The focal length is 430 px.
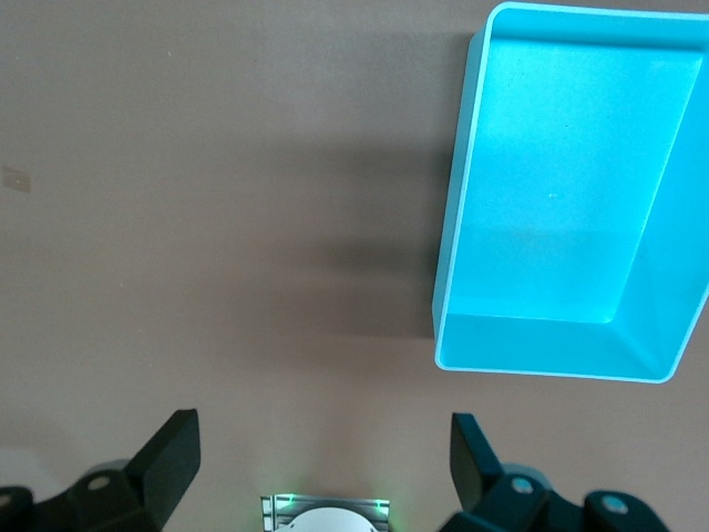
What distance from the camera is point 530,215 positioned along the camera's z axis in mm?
473

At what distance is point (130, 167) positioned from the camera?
46.4 centimetres

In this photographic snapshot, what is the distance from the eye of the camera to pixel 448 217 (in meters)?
0.442

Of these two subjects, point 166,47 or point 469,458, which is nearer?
point 469,458

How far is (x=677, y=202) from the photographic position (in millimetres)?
430

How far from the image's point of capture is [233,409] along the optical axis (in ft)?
1.929

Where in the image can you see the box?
[454,256]

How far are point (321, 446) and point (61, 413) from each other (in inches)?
14.58

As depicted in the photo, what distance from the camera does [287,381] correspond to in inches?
22.33

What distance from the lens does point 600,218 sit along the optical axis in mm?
472

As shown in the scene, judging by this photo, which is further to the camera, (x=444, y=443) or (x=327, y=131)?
(x=444, y=443)

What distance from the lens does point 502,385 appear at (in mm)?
561

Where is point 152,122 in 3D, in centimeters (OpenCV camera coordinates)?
(-21.5, -15.2, 44.5)

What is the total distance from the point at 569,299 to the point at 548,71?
0.846 feet

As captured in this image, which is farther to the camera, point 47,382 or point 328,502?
point 328,502

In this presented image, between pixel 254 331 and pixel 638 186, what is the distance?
471 mm

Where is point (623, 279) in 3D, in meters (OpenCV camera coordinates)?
(0.312, 0.014, 0.499)

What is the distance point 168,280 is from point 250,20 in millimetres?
302
